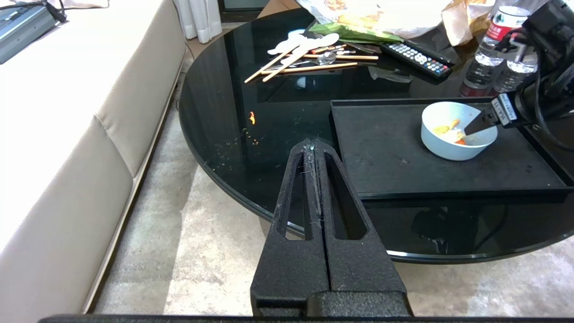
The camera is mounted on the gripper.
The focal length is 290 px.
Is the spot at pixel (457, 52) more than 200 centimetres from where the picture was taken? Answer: nope
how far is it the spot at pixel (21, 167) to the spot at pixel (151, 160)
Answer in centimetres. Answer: approx. 57.8 centimetres
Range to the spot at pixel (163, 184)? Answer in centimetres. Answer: approx. 102.4 centimetres
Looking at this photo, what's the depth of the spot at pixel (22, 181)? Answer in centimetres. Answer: approx. 50.2 centimetres
